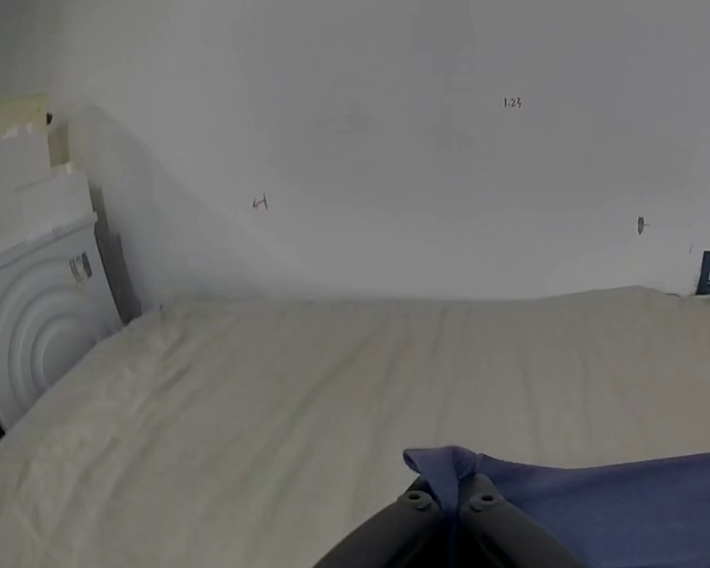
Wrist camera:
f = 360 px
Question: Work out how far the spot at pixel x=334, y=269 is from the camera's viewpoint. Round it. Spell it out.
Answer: Ninety-five centimetres

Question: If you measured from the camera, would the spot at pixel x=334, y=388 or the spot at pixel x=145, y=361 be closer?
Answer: The spot at pixel x=334, y=388

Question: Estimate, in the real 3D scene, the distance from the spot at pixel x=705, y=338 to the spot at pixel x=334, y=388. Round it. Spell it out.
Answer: Seventy-two centimetres

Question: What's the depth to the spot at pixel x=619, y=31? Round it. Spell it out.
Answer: Fifty-five centimetres

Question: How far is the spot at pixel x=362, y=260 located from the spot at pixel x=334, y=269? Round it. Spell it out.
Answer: Eight centimetres

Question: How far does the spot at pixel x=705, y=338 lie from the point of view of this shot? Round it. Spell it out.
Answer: Forty-six centimetres

